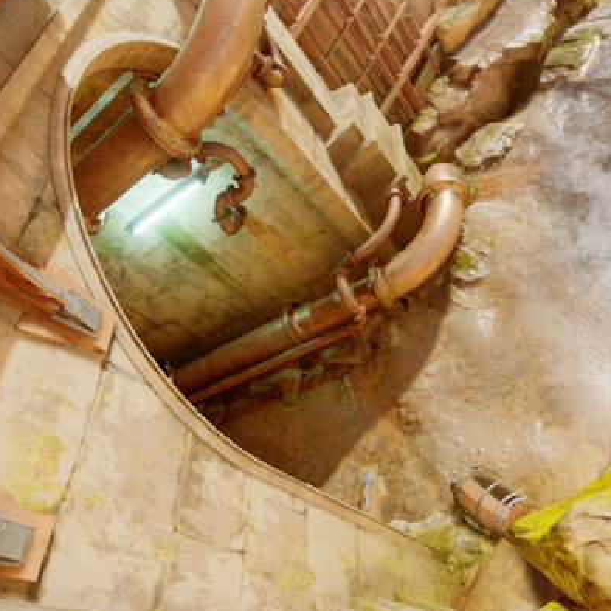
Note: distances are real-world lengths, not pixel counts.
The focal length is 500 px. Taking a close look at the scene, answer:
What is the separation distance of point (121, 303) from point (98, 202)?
3.27m

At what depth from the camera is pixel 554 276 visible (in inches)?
268

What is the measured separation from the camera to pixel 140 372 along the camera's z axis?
110 inches

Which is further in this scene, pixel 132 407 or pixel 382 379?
pixel 382 379

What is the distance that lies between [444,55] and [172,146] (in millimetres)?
6792

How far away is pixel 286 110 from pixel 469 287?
3.51m

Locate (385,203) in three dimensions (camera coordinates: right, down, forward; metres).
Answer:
(1.17, -1.42, 7.46)

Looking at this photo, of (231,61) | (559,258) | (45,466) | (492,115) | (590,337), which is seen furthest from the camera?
(492,115)

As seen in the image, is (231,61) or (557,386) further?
(557,386)

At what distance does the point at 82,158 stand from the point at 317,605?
4501mm

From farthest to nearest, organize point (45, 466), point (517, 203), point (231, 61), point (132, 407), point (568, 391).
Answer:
point (517, 203) → point (568, 391) → point (231, 61) → point (132, 407) → point (45, 466)

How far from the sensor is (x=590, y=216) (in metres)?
7.13

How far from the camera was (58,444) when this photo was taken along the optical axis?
225cm

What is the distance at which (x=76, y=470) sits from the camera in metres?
2.26

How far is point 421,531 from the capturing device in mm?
5435

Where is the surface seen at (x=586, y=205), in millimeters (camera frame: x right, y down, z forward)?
(4029, -1375, 7265)

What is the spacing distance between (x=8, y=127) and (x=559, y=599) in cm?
516

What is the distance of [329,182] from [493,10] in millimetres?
5648

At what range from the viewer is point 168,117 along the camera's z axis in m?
4.55

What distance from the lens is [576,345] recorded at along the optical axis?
597 centimetres

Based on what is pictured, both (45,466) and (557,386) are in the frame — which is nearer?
(45,466)

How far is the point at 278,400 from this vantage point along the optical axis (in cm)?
827

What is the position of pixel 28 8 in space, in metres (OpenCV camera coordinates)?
(-1.70, -1.79, 3.39)
